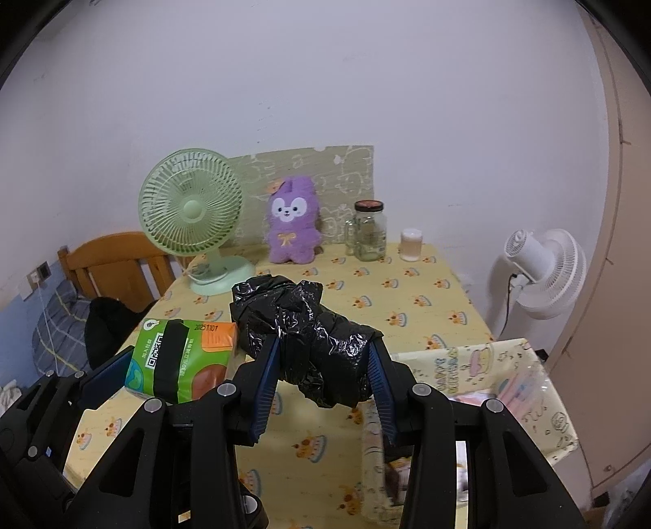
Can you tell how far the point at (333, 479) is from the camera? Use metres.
0.201 metres

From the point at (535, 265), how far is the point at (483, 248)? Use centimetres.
20.3 centimetres

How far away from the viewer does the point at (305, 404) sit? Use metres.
0.291 metres

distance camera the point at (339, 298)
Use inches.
19.3 inches

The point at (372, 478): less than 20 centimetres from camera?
yes

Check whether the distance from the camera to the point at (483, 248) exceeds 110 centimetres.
no

